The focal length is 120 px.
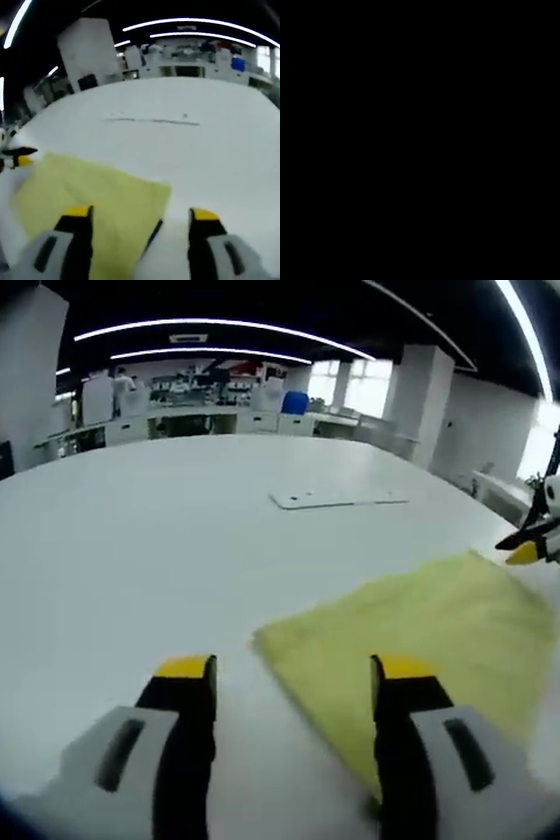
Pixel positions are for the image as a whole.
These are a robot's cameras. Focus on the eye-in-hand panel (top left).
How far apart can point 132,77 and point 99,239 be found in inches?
140.40

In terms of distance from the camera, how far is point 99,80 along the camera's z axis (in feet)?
8.145

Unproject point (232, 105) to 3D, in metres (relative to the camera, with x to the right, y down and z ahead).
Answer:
(0.325, -0.131, 0.332)

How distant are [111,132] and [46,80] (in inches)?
231.78

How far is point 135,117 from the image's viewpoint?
36.0 cm

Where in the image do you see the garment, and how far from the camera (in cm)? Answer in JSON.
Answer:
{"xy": [92, 197], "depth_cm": 16.3}

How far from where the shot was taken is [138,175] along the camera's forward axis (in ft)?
0.636

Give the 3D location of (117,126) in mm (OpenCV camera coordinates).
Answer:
(-63, -39, 342)

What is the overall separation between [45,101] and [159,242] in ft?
19.545

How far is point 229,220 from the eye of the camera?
10.1 centimetres

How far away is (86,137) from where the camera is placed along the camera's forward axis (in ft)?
1.100

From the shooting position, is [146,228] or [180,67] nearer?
[146,228]

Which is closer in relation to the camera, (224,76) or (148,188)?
(148,188)

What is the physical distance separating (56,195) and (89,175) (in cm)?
8.5

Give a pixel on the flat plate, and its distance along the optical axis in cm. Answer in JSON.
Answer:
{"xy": [150, 121], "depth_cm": 32.8}

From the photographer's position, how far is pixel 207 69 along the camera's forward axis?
156.8 centimetres

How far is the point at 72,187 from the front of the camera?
188 millimetres

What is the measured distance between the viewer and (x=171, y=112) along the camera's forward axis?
34.1 centimetres
